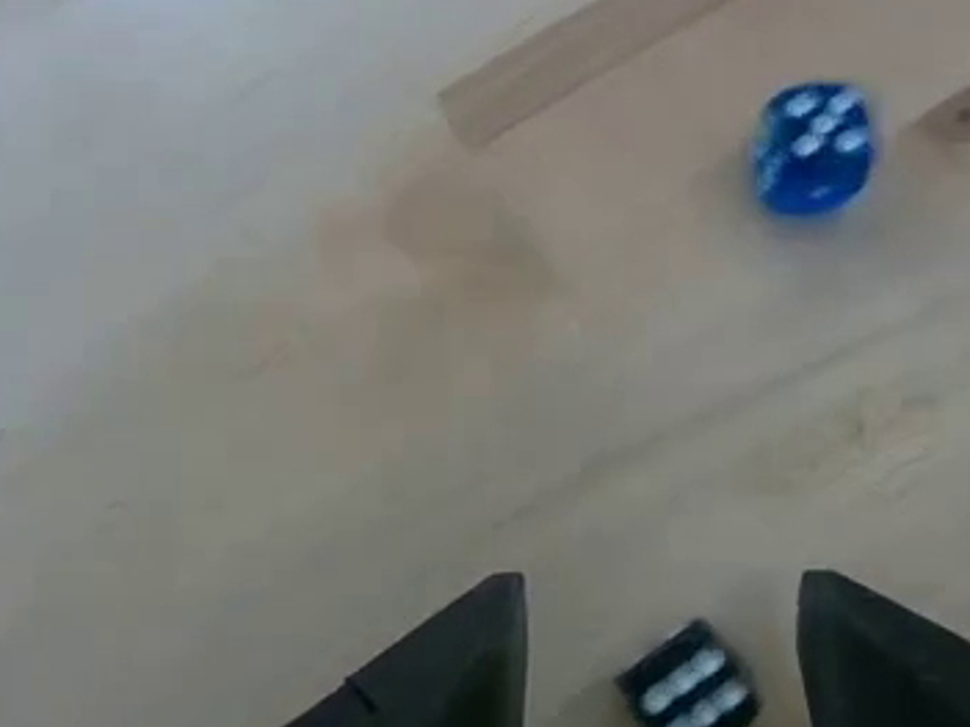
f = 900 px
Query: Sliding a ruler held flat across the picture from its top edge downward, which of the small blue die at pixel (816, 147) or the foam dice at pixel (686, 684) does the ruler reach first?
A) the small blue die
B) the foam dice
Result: A) the small blue die
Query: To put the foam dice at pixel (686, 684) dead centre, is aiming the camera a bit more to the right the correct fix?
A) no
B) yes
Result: B) yes
